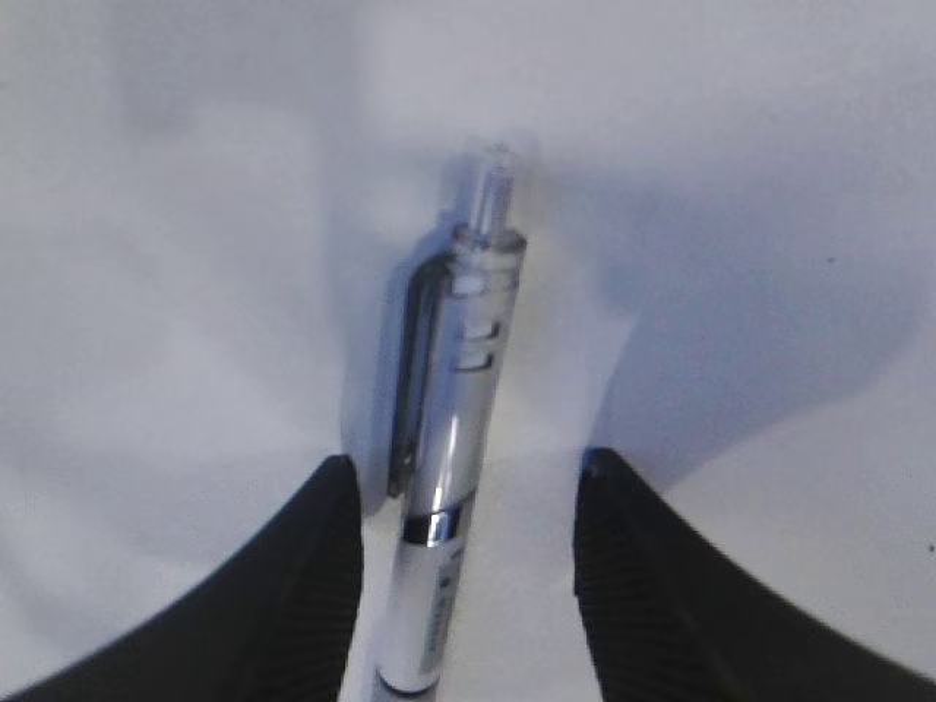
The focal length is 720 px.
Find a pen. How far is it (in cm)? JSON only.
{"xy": [462, 291], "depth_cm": 10.1}
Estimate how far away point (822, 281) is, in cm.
10.2
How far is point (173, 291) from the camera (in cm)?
11.5
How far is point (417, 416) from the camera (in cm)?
11.1
